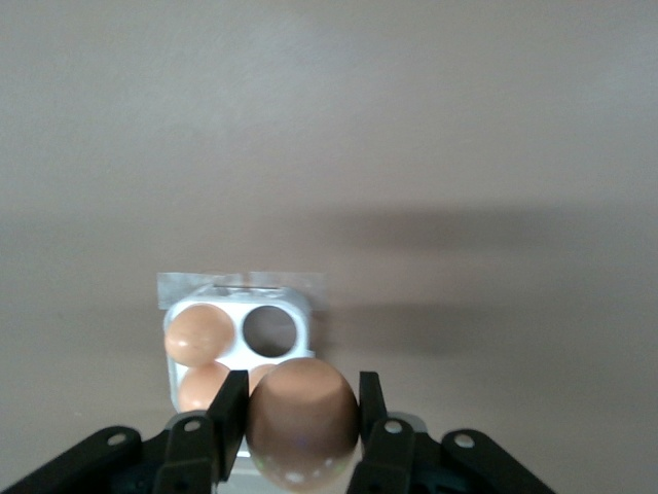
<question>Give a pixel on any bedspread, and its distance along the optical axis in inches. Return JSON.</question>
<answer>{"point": null, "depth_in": null}</answer>
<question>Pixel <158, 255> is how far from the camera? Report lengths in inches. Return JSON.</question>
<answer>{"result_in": 11.8}</answer>
